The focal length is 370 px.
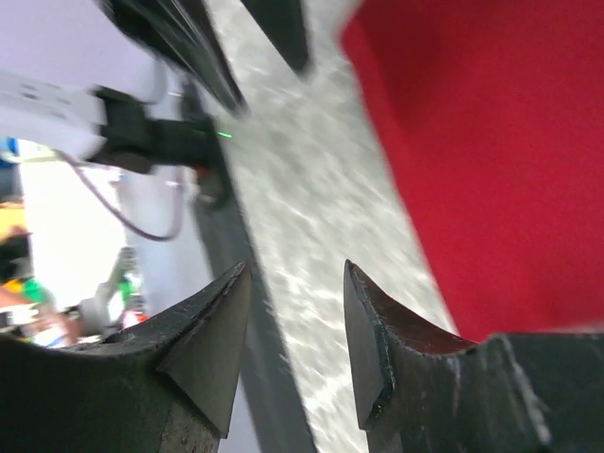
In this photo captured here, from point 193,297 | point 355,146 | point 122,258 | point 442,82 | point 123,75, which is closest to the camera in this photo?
point 193,297

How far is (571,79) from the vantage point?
0.182 meters

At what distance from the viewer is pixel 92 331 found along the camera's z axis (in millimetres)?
935

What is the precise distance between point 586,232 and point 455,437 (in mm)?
187

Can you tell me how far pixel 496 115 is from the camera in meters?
0.211

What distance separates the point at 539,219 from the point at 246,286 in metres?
0.163

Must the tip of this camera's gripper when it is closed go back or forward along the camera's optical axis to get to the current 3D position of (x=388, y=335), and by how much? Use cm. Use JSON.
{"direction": "back", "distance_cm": 7.2}

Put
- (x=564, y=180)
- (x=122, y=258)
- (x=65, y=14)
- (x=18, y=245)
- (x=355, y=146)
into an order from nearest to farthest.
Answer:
(x=564, y=180)
(x=355, y=146)
(x=65, y=14)
(x=122, y=258)
(x=18, y=245)

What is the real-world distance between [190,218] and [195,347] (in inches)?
21.12

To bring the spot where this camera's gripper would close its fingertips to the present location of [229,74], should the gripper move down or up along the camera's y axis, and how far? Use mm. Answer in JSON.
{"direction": "up", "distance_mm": 91}

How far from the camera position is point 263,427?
1.486 feet

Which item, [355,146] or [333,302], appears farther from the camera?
[333,302]

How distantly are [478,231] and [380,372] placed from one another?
0.183m

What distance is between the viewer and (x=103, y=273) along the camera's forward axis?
41.54 inches

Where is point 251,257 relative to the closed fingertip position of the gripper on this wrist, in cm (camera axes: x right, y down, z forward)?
(-6.5, 2.1, 30.0)

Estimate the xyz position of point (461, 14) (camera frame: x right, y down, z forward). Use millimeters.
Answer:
(90, -125, 218)

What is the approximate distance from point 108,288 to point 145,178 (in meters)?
0.419

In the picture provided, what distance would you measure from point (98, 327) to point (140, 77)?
0.619 metres

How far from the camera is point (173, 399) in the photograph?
0.222 ft

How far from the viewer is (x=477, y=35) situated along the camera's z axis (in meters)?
0.213

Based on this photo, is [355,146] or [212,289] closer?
[212,289]

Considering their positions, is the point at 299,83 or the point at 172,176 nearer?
the point at 299,83

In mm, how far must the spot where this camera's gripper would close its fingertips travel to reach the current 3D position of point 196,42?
114

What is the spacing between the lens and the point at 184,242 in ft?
2.025

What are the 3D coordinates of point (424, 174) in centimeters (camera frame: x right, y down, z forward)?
(7.8, -3.5, 25.3)

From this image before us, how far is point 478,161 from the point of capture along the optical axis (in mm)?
223

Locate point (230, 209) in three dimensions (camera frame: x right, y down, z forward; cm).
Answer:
(-10.2, -2.0, 48.1)
